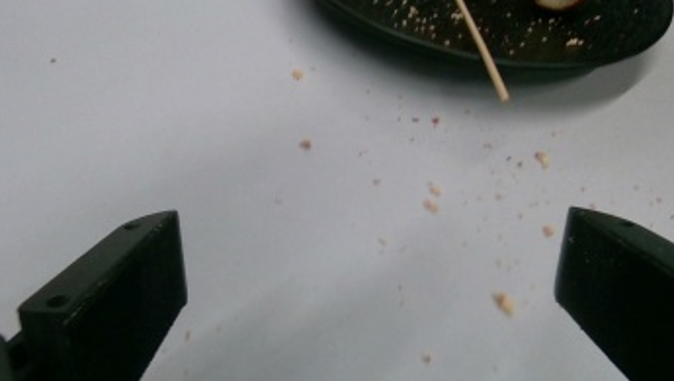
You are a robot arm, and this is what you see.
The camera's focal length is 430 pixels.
What's the depth of point <190, 30> in this frame?

Around 0.208 m.

How far from the camera would you say point <434, 356> is?

Around 0.125 m.

Is it more than 0.28 m from the camera to point <528, 22>?

No.

Say the depth of point <387, 147>.

Around 0.173 m.

If I drew a straight line from point <387, 147> to point <434, 356>, how long would it be?

Around 0.083 m.

